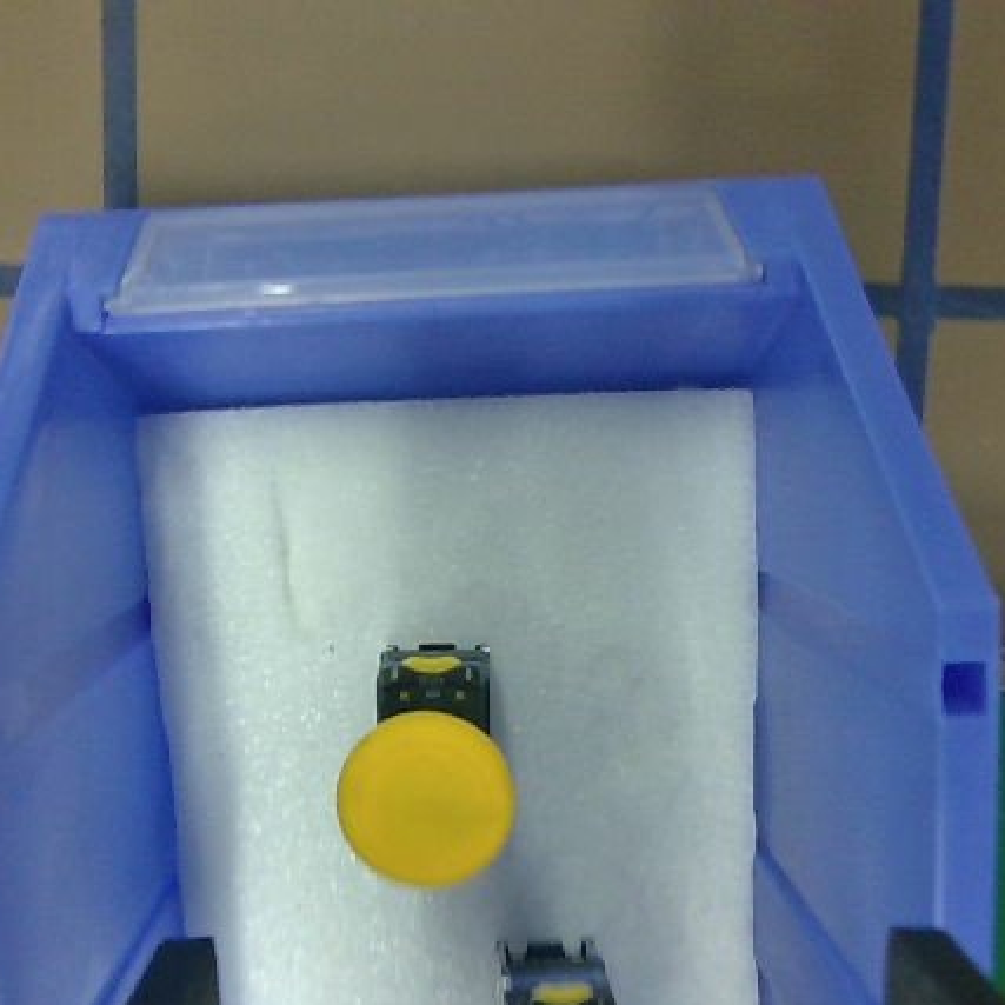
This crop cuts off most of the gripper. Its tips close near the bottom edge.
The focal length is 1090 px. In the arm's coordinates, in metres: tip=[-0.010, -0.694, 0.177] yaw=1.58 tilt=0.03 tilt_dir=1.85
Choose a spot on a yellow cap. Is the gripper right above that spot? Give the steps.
Yellow cap: pixel (422, 787)
Where the gripper would land: (510, 801)
Error right in the picture ≈ -0.018 m
Error up in the picture ≈ 0.003 m
Picture right, in the arm's axes = (cos(yaw), sin(yaw)) = (cos(1.58), sin(1.58)) = (-0.009, 1.000)
Picture up, in the arm's axes = (-sin(yaw), cos(yaw)) = (-1.000, -0.009)
Move = error right · picture right + error up · picture up = -0.018 · (-0.009, 1.000) + 0.003 · (-1.000, -0.009) = (-0.003, -0.018) m
New position = tip + move = (-0.010, -0.694) + (-0.003, -0.018) = (-0.013, -0.712) m
Length of the move = √((-0.003)² + (-0.018)²) = 0.018 m
Lined up (within 0.02 m)? 0.018 < 0.02, so yes
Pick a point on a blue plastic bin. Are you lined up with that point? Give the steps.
Blue plastic bin: pixel (721, 283)
Where the gripper would land: (510, 801)
Error right in the picture ≈ 0.055 m
Error up in the picture ≈ 0.112 m
Picture right, in the arm's axes = (cos(yaw), sin(yaw)) = (cos(1.58), sin(1.58)) = (-0.009, 1.000)
Picture up, in the arm's axes = (-sin(yaw), cos(yaw)) = (-1.000, -0.009)
Move = error right · picture right + error up · picture up = 0.055 · (-0.009, 1.000) + 0.112 · (-1.000, -0.009) = (-0.112, 0.054) m
New position = tip + move = (-0.010, -0.694) + (-0.112, 0.054) = (-0.122, -0.640) m
Length of the move = √((-0.112)² + 0.054²) = 0.124 m
Lined up (within 0.02 m)? 0.124 ≥ 0.02, so no
